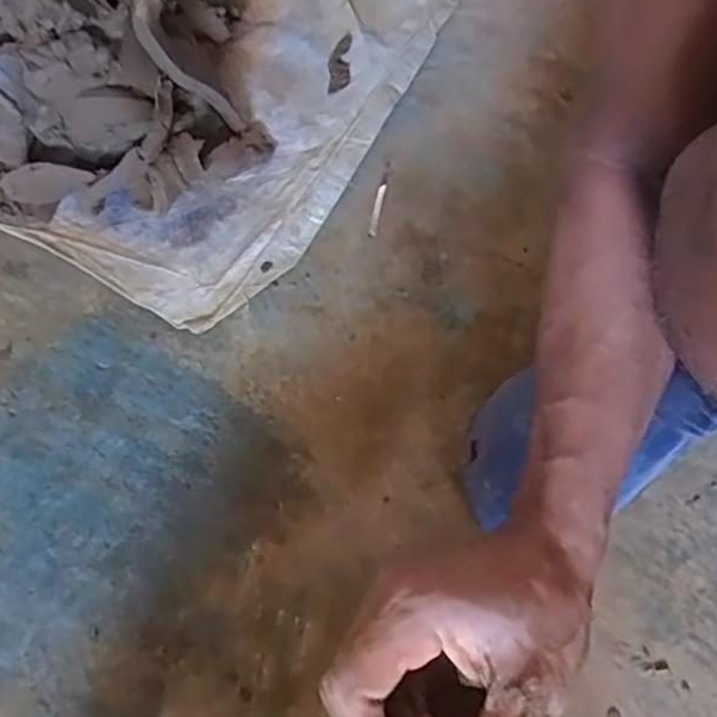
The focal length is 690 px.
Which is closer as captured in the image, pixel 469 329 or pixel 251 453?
pixel 251 453

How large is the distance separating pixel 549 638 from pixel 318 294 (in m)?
0.32

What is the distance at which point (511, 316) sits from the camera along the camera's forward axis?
54.7 cm

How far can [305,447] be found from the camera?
490 millimetres

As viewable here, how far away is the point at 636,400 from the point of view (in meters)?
0.35

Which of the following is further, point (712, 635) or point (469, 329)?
point (469, 329)

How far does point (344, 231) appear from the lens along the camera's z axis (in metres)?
0.57

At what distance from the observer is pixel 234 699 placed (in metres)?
0.41

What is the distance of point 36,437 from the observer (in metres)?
0.47

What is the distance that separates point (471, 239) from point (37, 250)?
0.35 meters

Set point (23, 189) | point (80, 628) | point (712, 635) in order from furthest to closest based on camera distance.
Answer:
point (23, 189), point (712, 635), point (80, 628)

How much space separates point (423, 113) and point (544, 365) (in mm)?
344

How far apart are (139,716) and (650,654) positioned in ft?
1.05

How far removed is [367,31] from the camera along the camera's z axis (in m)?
0.65

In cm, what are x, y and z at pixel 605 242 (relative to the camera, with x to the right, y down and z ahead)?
(12.7, -6.0, 36.8)

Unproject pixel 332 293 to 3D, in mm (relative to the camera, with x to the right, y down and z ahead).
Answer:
(-21, -51, 542)

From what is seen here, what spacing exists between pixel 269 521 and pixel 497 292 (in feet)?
0.83

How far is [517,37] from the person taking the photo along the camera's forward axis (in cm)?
67.7

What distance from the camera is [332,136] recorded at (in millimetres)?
607

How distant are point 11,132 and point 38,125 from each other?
2.6cm

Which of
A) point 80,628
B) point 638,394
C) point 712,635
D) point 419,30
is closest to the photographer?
point 638,394

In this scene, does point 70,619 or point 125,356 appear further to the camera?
point 125,356

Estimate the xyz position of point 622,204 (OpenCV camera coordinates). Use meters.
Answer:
(0.132, -0.078, 0.360)
